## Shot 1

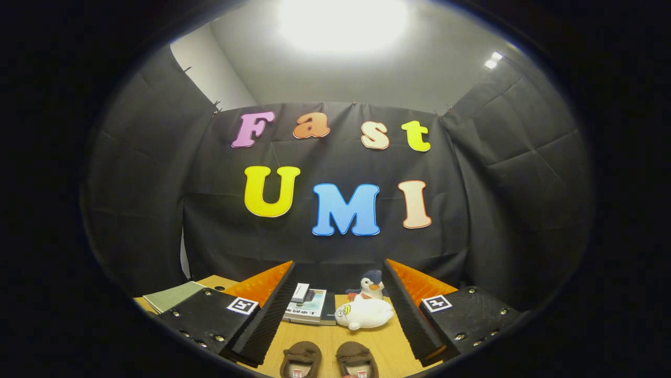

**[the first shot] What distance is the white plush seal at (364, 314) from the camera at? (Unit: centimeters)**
37.5 cm

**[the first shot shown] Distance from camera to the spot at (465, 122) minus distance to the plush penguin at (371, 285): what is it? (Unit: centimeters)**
17.2 cm

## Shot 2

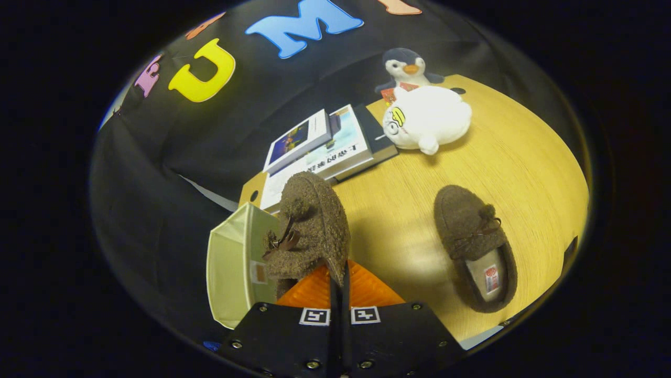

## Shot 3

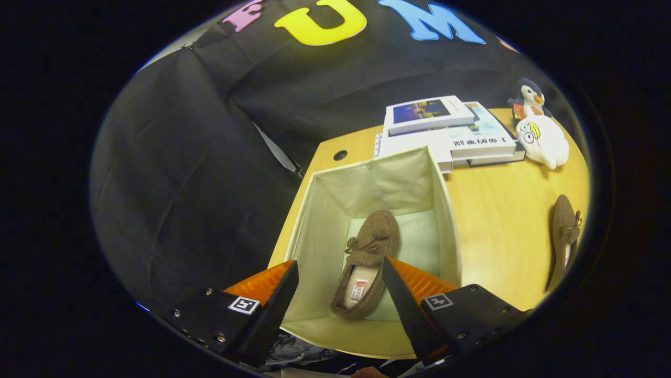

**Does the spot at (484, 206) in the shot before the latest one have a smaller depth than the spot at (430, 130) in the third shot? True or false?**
true

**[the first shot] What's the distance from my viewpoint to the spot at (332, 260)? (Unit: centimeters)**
74.3 cm

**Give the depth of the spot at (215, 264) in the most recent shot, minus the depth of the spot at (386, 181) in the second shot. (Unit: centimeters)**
12.2 cm

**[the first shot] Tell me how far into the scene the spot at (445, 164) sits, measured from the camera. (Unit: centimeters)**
80.2 cm

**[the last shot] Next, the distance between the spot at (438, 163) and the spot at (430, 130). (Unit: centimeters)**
12.1 cm

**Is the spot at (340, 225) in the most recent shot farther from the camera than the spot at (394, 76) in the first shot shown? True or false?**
false

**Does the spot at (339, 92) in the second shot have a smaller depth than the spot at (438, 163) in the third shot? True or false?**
false

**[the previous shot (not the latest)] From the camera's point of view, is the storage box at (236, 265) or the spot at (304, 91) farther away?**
the spot at (304, 91)

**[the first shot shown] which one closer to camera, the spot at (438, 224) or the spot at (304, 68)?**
the spot at (438, 224)

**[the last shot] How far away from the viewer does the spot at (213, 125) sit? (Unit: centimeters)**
47.6 cm

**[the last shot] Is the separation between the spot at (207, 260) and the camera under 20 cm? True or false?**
false

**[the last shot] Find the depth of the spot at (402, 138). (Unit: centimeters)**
36.3 cm

